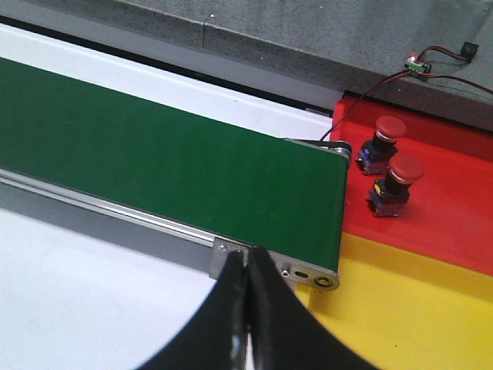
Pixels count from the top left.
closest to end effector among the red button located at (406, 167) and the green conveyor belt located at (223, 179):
the green conveyor belt
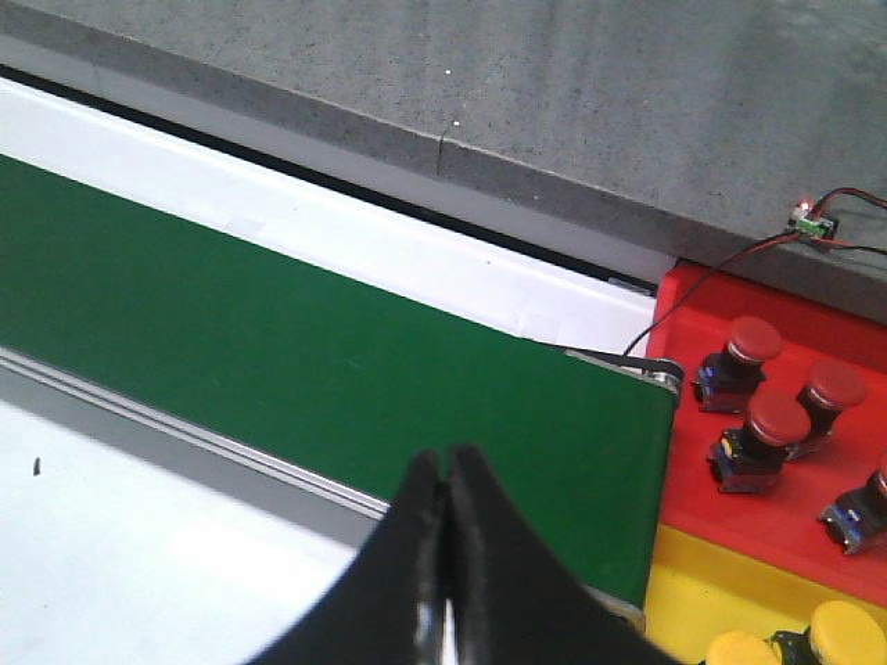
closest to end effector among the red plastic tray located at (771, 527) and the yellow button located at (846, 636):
the yellow button
